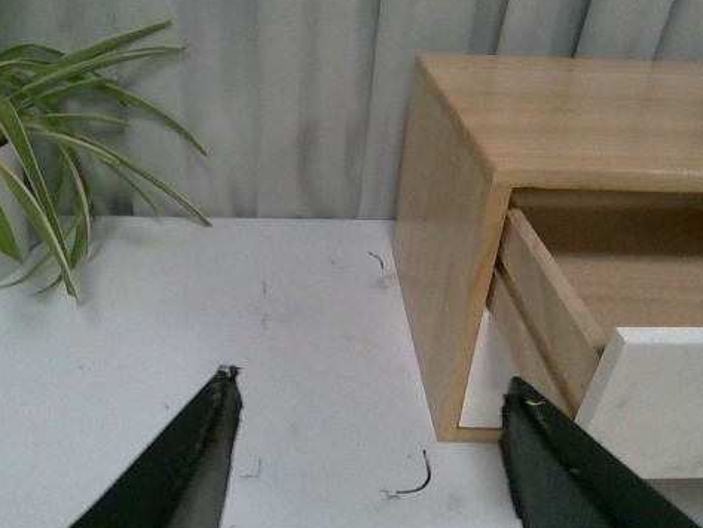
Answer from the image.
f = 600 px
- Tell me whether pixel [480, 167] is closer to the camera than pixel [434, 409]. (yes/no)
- Yes
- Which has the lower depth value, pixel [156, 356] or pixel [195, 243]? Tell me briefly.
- Pixel [156, 356] is closer to the camera.
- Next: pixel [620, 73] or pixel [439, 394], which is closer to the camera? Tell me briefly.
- Pixel [439, 394] is closer to the camera.
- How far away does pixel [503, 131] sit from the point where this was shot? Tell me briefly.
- 14.5 inches.
